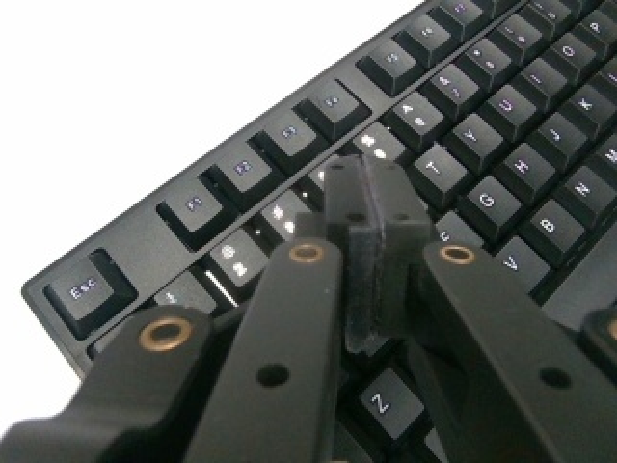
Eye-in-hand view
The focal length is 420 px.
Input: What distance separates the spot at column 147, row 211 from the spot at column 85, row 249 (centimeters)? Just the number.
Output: 2.0
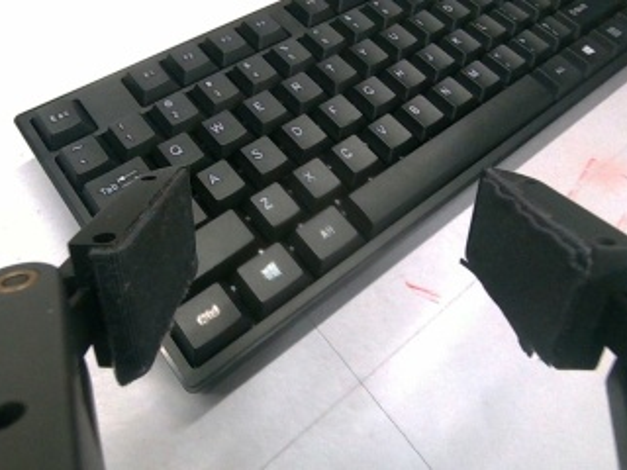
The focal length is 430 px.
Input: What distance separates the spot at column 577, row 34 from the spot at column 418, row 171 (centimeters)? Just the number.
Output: 12.7
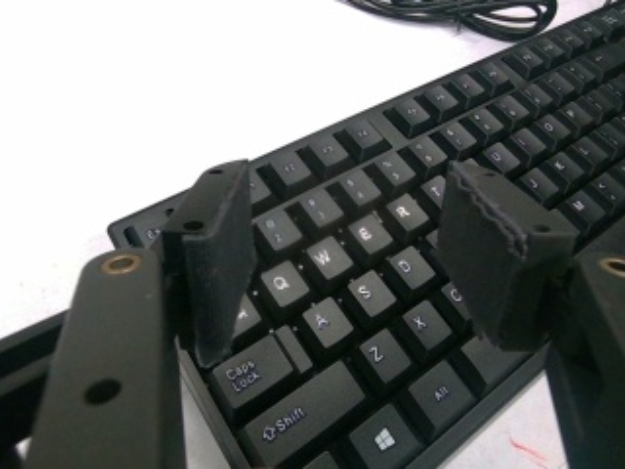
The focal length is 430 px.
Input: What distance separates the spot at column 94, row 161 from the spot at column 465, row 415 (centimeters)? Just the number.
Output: 17.8
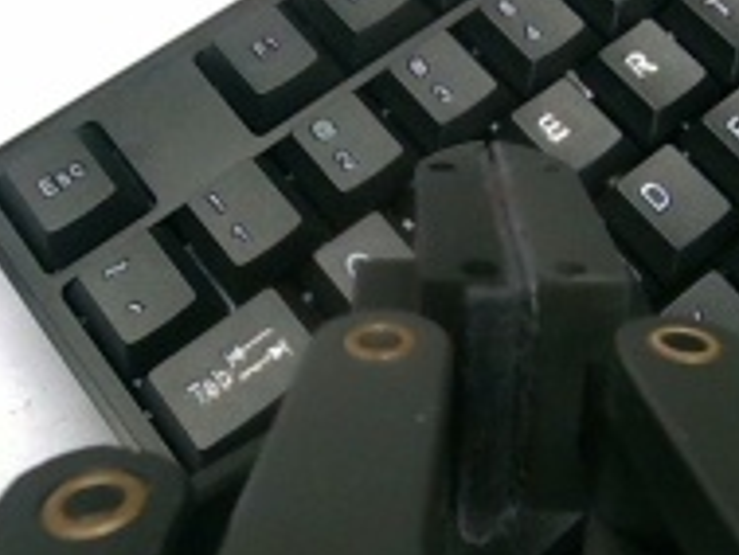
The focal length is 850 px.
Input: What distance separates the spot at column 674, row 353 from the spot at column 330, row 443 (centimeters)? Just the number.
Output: 3.2
